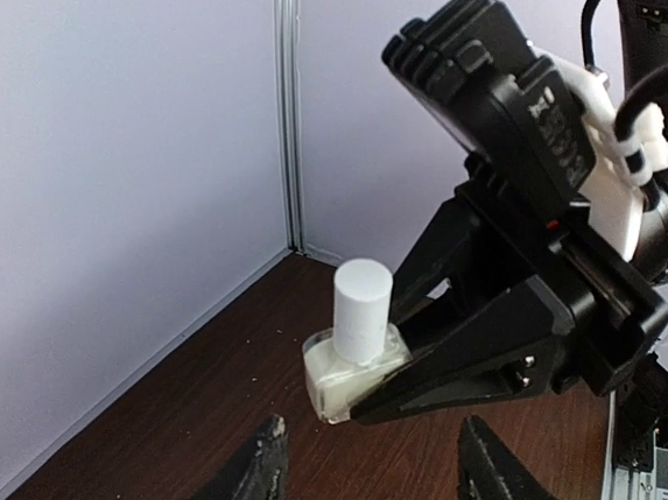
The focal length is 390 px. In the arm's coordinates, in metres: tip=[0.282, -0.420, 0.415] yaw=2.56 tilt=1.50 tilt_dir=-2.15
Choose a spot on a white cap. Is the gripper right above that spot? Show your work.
White cap: pixel (363, 281)
Going straight down, the gripper lands: below the image
Gap right in the image ~ -0.003 m
Gap up in the image ~ 0.029 m
Image right, in the arm's axes = (cos(yaw), sin(yaw)) = (cos(2.56), sin(2.56)) = (-0.836, 0.549)
Image up, in the arm's axes = (-sin(yaw), cos(yaw)) = (-0.549, -0.836)
Move = gap right * image right + gap up * image up = -0.003 * (-0.836, 0.549) + 0.029 * (-0.549, -0.836) = (-0.013, -0.026) m
New position = tip + move = (0.282, -0.420) + (-0.013, -0.026) = (0.269, -0.446) m
Distance to move = sqrt((-0.013)**2 + (-0.026)**2) = 0.029 m
Lined up (within 0.02 m)? 0.029 >= 0.02, so no
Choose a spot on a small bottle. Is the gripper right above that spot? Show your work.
Small bottle: pixel (350, 357)
Going straight down, the gripper lands: below the image
Gap right in the image ~ -0.007 m
Gap up in the image ~ 0.028 m
Image right, in the arm's axes = (cos(yaw), sin(yaw)) = (cos(2.56), sin(2.56)) = (-0.836, 0.549)
Image up, in the arm's axes = (-sin(yaw), cos(yaw)) = (-0.549, -0.836)
Move = gap right * image right + gap up * image up = -0.007 * (-0.836, 0.549) + 0.028 * (-0.549, -0.836) = (-0.010, -0.027) m
New position = tip + move = (0.282, -0.420) + (-0.010, -0.027) = (0.272, -0.447) m
Distance to move = sqrt((-0.010)**2 + (-0.027)**2) = 0.029 m
Lined up (within 0.02 m)? 0.029 >= 0.02, so no
